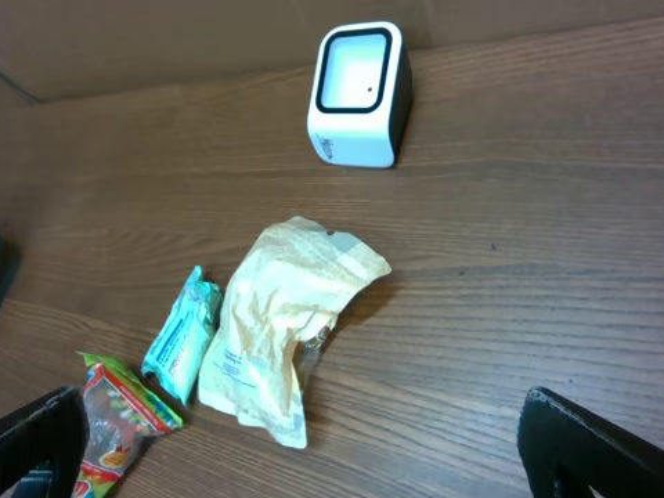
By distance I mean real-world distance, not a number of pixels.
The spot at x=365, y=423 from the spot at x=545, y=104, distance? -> 13.4in
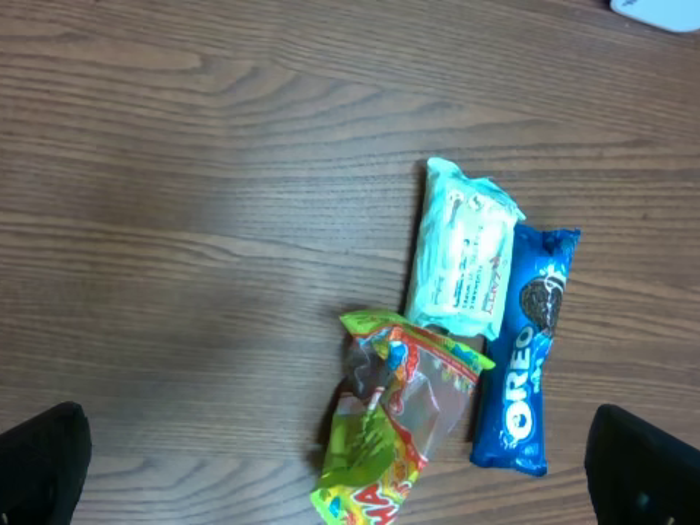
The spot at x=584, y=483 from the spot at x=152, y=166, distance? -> 17.2in
